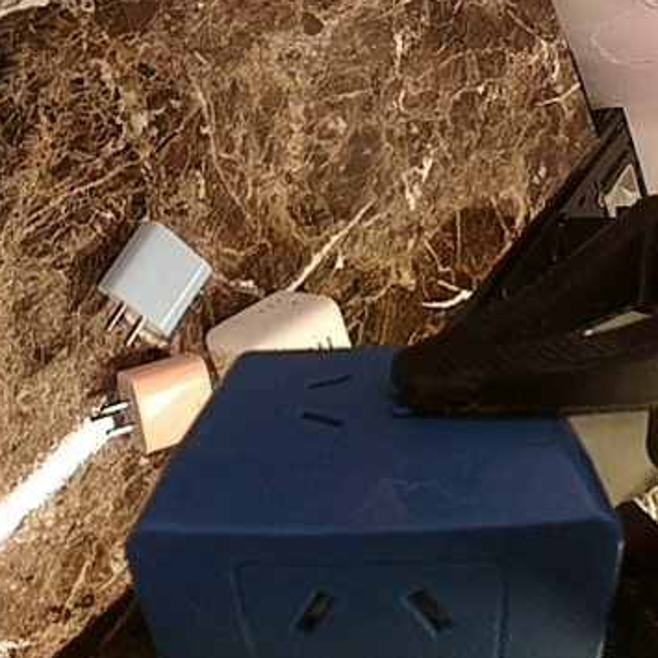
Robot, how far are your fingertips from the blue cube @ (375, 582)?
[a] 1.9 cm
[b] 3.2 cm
[b]
